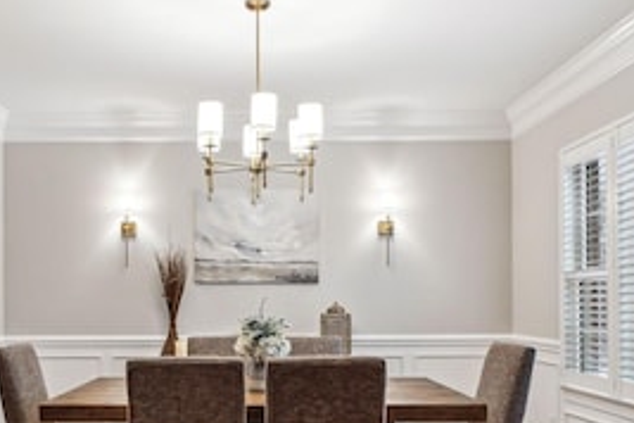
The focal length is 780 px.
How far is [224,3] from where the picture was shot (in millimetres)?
3779

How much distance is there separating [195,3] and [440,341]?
321 centimetres

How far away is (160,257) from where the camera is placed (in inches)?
227

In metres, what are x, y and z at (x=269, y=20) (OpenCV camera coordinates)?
(-0.24, -0.93, 3.99)

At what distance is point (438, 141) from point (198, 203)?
6.11 feet

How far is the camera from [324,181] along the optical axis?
5.92 metres

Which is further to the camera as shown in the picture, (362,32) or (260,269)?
(260,269)

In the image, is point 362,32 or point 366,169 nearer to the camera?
point 362,32

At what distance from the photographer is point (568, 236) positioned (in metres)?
4.92

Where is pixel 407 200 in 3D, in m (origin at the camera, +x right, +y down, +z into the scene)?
(0.68, -0.06, 5.96)

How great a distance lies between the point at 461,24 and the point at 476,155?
2016mm

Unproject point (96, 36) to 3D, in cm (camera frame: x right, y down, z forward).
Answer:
(-117, -91, 424)

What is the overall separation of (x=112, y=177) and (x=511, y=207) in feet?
9.86

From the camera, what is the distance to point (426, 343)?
5.83m

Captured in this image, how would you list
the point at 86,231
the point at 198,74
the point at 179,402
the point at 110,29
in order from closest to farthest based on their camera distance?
the point at 179,402, the point at 110,29, the point at 198,74, the point at 86,231

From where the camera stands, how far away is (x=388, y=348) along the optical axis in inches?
229

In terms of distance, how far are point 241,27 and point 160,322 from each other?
2.52 m

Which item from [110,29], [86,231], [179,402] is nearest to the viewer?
[179,402]

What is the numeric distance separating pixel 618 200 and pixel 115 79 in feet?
10.1

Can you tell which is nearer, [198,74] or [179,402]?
[179,402]

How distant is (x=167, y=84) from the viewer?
5.10m

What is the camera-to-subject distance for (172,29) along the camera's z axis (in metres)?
4.13

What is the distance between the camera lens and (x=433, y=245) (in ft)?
19.4
